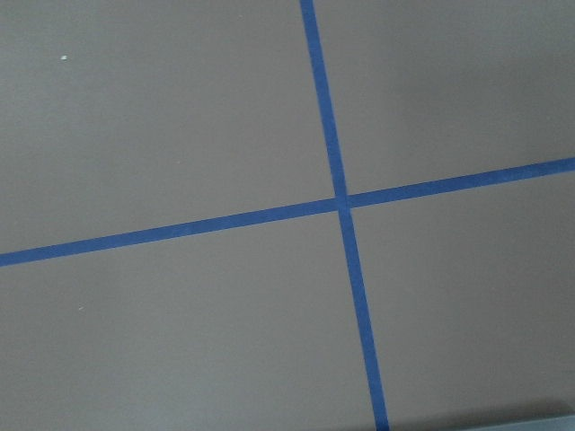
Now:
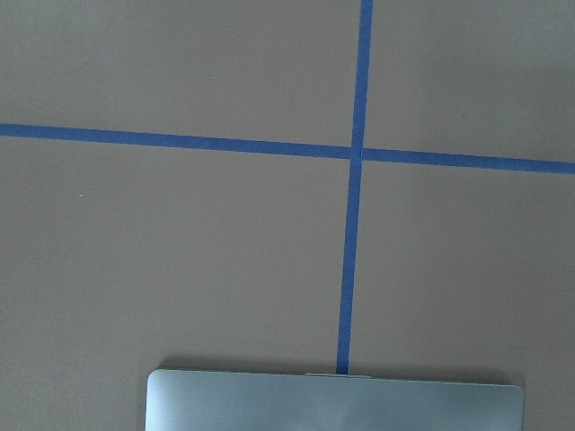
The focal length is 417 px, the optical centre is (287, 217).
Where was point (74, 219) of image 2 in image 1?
[81, 333]
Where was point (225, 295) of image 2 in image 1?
[243, 378]
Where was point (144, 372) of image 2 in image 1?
out of view
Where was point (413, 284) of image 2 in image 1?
[437, 326]
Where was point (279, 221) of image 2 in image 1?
[280, 290]
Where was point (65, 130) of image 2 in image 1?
[53, 249]
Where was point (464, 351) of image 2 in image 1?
[512, 386]
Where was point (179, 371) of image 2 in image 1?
out of view
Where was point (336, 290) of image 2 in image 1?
[356, 349]
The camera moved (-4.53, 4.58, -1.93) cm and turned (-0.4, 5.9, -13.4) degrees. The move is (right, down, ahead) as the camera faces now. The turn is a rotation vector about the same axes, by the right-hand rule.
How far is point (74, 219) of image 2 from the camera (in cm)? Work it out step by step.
Match in image 1: (81, 333)
Lens distortion: small
With the camera's turn undone = (81, 333) rotated by (0.4, -5.9, 13.4) degrees = (2, 278)
Disparity in x = 2 − 74 = -72 px
Pixels from centre = 2 − 287 = -285 px
Depth = (focal length × move right − pixels from centre × move ahead) / disparity = (417 × (-4.53) − (-285) × (-1.93)) / (-72) = (-1889.01 − 550.05) / (-72) = -2439.06 / (-72) = 33.9 cm
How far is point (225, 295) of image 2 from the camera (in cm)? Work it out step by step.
Match in image 1: (243, 378)
Lens distortion: small
With the camera's turn undone = (243, 378) rotated by (0.4, -5.9, 13.4) degrees = (163, 358)
Disparity in y = 358 − 295 = 63 px
Pixels from centre = 358 − 217 = 141 px
Depth = (focal length × move down − pixels from centre × move ahead) / disparity = (417 × 4.58 − 141 × (-1.93)) / 63 = (1909.86 − (-272.13)) / 63 = 2181.99 / 63 = 34.6 cm
